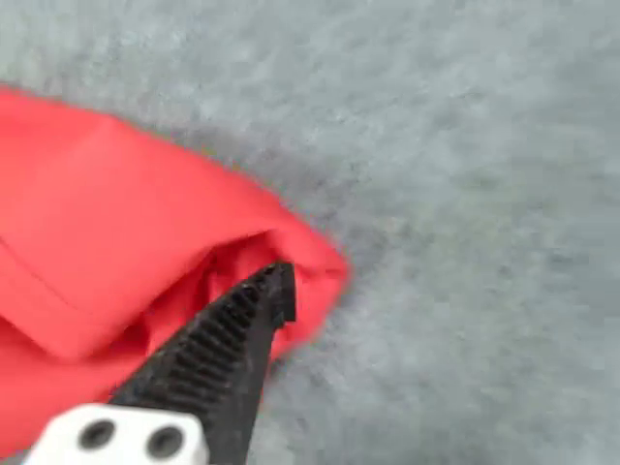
1. Give me the depth of the point at x=108, y=42. Answer in inches.
The point at x=108, y=42 sits about 6.8 inches away.
2. Hey, which is nearer the camera, the point at x=127, y=19 or the point at x=515, y=271?
The point at x=127, y=19 is nearer.
3. If I'm looking through this camera, how far away is the point at x=508, y=108? Answer in inches.
Maybe 7.6 inches.
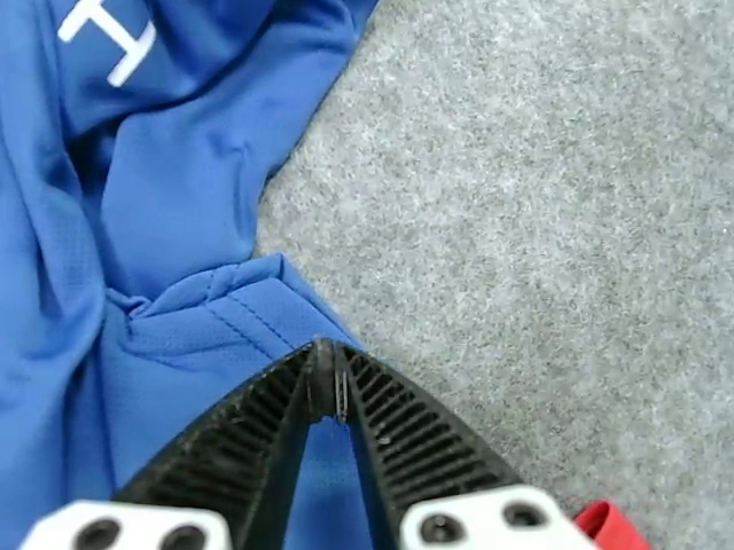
4. Give me the depth of the point at x=129, y=103. Answer in inches.
The point at x=129, y=103 sits about 5.4 inches away.
5. Hey, which is nearer the camera, the point at x=266, y=398 or the point at x=505, y=370?
The point at x=266, y=398 is nearer.
6. If I'm looking through this camera, how far away is the point at x=630, y=435? Answer in inches.
Maybe 6.5 inches.
